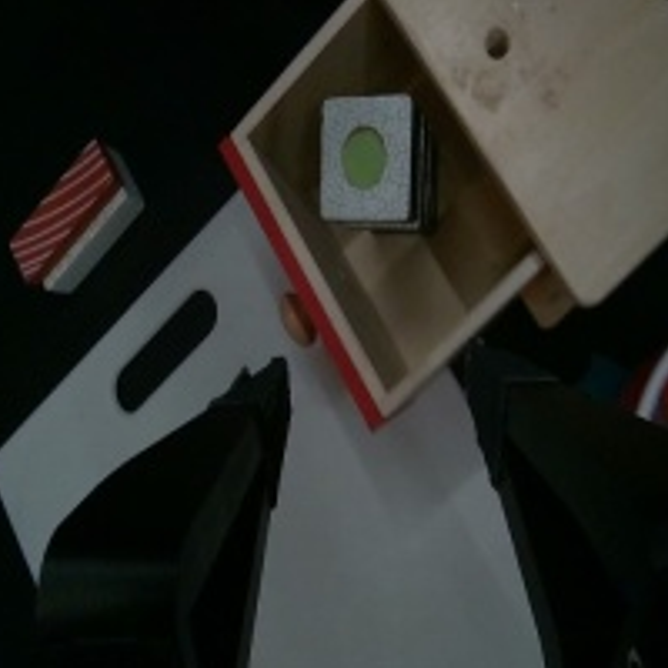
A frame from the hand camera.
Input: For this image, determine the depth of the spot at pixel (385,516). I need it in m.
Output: 0.290 meters.
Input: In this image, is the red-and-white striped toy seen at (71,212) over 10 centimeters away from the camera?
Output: Yes.
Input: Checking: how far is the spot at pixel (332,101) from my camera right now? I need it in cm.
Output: 20.7 centimeters.
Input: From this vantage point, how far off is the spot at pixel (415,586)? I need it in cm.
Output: 28.4 centimeters.
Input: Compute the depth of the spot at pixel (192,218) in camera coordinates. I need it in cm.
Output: 32.6 centimeters.
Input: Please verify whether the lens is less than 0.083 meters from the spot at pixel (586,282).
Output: No.
